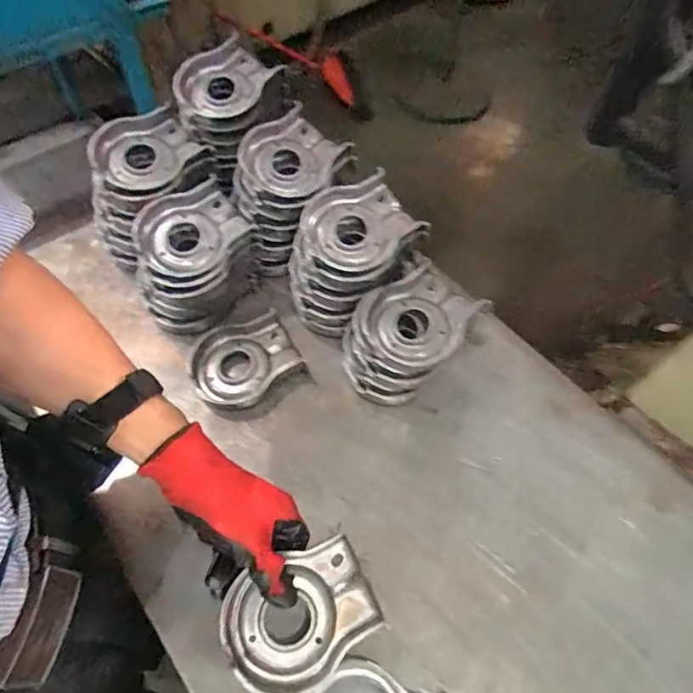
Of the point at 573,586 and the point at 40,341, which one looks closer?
the point at 40,341

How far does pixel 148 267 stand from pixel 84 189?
1.613 meters

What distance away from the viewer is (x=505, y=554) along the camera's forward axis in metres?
0.487

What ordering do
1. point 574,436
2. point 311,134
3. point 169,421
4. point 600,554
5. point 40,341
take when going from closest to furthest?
1. point 40,341
2. point 169,421
3. point 600,554
4. point 574,436
5. point 311,134

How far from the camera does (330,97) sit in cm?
213.3

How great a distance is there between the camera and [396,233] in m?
0.555

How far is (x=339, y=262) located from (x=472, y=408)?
22.7 centimetres

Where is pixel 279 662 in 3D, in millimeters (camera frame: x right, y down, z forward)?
(-53, 252, 399)

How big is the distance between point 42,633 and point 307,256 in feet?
1.287

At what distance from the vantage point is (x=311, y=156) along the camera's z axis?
2.009 ft

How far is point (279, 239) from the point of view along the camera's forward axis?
2.011 ft

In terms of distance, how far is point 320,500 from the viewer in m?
0.511

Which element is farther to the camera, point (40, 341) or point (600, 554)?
point (600, 554)

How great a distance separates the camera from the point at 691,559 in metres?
0.492

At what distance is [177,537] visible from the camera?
0.491 m

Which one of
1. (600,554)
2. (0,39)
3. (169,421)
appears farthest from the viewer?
(0,39)

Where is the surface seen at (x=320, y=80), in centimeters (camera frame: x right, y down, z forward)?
(-11.0, -113.5, 213.0)

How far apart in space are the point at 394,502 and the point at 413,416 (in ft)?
0.325

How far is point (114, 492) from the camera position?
496 mm

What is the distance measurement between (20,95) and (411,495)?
195.7 centimetres

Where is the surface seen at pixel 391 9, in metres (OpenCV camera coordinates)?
(0.183, -1.359, 2.016)

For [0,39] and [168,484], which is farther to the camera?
[0,39]

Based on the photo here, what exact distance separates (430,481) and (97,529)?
0.331 m
